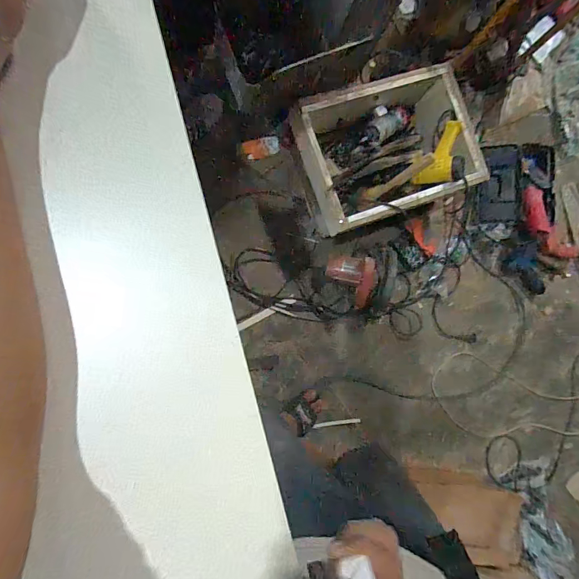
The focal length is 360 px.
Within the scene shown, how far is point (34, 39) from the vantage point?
0.793 ft

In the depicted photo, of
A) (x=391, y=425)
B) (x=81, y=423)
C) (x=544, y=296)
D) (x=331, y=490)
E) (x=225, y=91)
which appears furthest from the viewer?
(x=544, y=296)

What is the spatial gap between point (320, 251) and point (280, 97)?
0.502 meters

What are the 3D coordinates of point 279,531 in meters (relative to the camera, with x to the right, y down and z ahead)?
(-0.007, 0.181, 0.268)

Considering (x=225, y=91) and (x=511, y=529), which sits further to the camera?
(x=511, y=529)

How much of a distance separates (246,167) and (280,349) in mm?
617

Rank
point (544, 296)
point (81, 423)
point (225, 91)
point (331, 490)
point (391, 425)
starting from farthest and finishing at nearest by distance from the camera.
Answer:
point (544, 296) → point (391, 425) → point (331, 490) → point (225, 91) → point (81, 423)

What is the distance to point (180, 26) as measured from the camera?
3.023 feet

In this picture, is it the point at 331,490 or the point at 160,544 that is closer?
the point at 160,544

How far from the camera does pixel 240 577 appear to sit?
0.839ft

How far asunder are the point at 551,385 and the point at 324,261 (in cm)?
107.6

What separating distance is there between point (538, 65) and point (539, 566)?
186.8 cm

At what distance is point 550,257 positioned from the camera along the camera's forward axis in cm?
142.2

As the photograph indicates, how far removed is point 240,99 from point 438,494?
1.477 metres

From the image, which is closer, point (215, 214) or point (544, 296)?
point (215, 214)

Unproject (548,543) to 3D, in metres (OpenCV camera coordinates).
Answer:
(0.933, 0.917, 1.296)

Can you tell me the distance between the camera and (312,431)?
118.6cm

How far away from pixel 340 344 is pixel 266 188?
1.944 feet

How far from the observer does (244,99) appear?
108.9 cm

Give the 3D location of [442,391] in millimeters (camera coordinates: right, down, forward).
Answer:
(579, 387, 1362)

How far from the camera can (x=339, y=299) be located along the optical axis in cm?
126.0

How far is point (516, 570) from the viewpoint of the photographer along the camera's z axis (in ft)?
4.297

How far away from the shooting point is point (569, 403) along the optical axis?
4.754 ft
